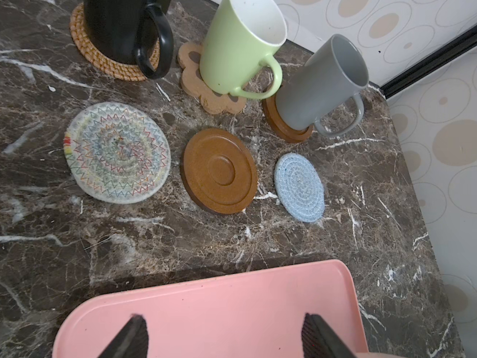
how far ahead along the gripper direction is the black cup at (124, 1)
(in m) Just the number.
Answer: 0.216
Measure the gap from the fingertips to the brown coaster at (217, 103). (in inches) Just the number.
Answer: 11.9
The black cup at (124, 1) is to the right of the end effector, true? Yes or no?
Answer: no
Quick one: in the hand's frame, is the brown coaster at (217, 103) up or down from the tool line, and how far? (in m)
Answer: up 0.038
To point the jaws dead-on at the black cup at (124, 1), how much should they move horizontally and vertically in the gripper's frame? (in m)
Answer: left 0.090, up 0.134
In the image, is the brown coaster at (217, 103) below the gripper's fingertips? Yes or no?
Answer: no
